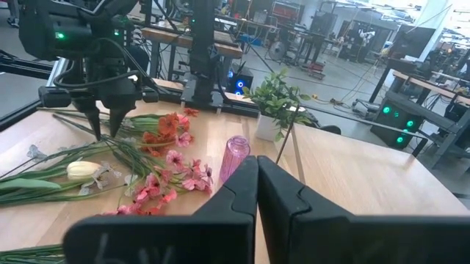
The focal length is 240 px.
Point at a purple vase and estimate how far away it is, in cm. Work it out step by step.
Position in the image: (237, 149)
Opposite edges: (220, 168), (245, 139)
Size in pixels = √((245 - 220)² + (168 - 139)²) = 38 px
Physical size ≈ 7.3 cm
Distance = focal length · physical size / size in pixels = 240 · 7.3 / 38 = 46.1 cm
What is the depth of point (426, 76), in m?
3.25
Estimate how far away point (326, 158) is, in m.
0.29
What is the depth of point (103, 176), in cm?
37.9
